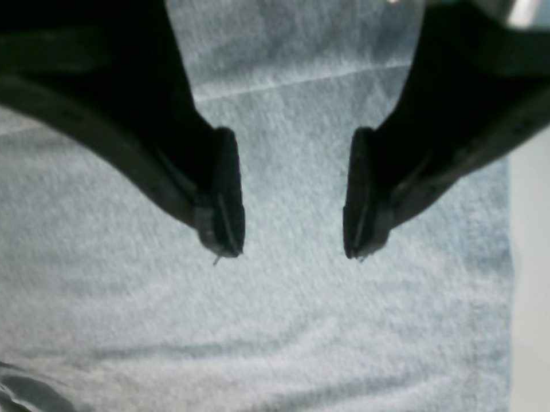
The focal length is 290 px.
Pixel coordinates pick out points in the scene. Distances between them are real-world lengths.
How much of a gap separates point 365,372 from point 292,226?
117 mm

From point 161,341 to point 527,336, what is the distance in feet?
0.849

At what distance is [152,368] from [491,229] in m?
0.273

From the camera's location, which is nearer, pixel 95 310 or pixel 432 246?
pixel 432 246

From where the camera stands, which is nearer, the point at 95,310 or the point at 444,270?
the point at 444,270

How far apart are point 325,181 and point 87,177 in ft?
0.576

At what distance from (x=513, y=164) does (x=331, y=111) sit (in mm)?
106

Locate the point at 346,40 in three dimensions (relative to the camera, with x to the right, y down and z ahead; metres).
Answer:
(0.041, -0.094, 0.170)

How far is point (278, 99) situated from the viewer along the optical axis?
0.610 feet

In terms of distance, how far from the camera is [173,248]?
0.762ft

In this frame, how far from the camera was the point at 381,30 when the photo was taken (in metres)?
0.166

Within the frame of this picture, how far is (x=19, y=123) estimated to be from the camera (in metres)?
0.236

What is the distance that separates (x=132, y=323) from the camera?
0.258m

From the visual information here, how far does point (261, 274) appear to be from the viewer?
0.718ft

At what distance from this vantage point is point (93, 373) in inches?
11.03

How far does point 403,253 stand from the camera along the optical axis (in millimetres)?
189

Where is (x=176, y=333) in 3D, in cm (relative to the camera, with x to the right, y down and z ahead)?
(-7.8, 10.2, 25.0)

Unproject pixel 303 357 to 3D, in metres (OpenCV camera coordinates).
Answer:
(0.022, 0.113, 0.225)

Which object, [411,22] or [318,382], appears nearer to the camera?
[411,22]

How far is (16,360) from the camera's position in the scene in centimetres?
30.3

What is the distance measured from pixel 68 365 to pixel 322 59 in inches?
12.84
